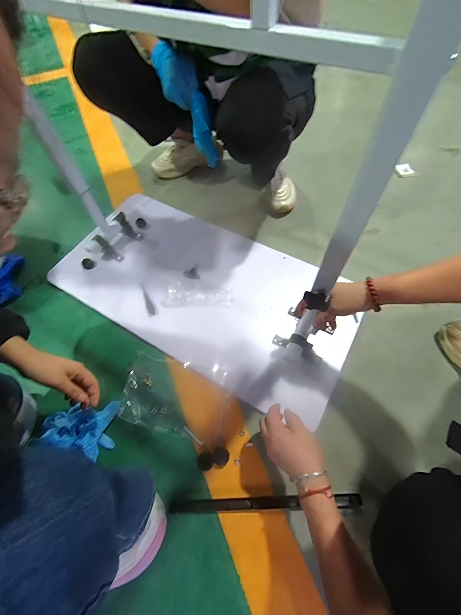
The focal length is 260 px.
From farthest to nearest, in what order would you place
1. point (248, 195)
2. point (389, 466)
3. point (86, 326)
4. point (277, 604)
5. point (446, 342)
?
point (248, 195)
point (86, 326)
point (446, 342)
point (389, 466)
point (277, 604)

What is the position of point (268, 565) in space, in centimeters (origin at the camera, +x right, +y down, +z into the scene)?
(6.3, 42.3, 42.9)

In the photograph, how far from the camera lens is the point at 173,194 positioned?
863 mm

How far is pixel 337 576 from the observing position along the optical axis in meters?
0.290

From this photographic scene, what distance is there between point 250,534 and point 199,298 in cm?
47.0

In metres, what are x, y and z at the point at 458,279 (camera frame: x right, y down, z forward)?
(0.289, -0.036, 0.332)

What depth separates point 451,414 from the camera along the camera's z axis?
20.51 inches

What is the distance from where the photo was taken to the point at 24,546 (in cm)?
15.0

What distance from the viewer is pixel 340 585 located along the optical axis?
285 millimetres

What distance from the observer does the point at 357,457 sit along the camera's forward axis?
0.491 meters

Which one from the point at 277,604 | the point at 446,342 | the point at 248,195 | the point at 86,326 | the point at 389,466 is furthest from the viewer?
the point at 248,195

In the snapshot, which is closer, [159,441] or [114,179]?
[159,441]

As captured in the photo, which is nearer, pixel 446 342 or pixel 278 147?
pixel 278 147

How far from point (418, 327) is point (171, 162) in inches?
33.20

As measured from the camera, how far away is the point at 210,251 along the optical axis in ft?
2.366

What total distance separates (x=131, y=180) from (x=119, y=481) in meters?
0.886

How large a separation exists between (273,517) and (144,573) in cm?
22.7

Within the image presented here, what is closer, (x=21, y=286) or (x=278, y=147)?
(x=278, y=147)

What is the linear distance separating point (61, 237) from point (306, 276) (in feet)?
2.278

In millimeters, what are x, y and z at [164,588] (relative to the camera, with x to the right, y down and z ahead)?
(-107, 452, 420)

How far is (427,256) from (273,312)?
465 mm

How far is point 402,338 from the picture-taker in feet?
1.965

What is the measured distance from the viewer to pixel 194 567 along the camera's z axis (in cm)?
43.4
